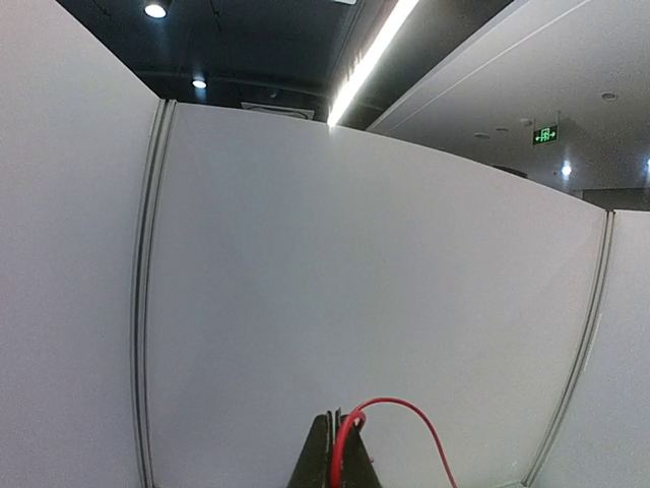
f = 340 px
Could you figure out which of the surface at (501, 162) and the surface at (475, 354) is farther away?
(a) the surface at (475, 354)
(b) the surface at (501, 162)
b
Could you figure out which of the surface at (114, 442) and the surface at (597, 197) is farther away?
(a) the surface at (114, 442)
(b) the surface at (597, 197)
b
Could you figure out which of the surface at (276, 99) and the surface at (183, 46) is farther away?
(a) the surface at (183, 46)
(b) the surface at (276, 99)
b
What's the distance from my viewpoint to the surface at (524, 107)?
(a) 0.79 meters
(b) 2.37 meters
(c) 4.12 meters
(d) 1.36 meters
b
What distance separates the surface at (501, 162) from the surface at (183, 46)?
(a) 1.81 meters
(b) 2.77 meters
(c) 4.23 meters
c
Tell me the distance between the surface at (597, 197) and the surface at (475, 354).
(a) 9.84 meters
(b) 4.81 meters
b
